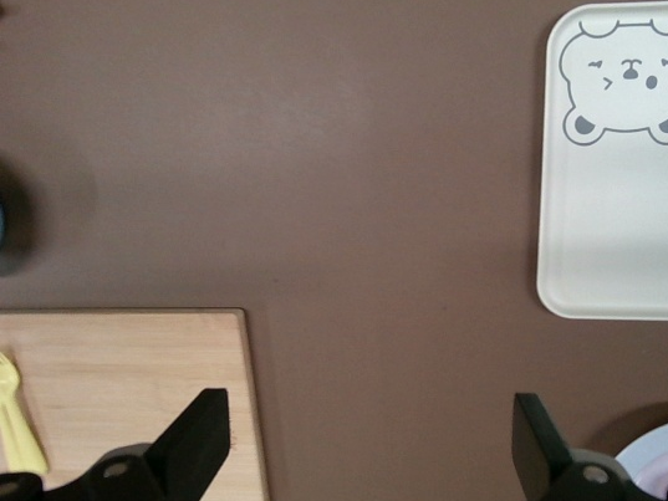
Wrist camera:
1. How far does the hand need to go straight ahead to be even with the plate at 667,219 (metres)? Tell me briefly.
Still 0.261m.
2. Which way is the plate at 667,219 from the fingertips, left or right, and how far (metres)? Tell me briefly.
0.242m right to line up with the plate at 667,219.
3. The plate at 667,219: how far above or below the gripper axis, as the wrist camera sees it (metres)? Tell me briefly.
0.056m up in the tool frame.
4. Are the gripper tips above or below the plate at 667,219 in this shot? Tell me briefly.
In the shot, the gripper tips are below the plate at 667,219.
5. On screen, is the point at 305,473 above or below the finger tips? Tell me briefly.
In the picture, the point at 305,473 is below the finger tips.
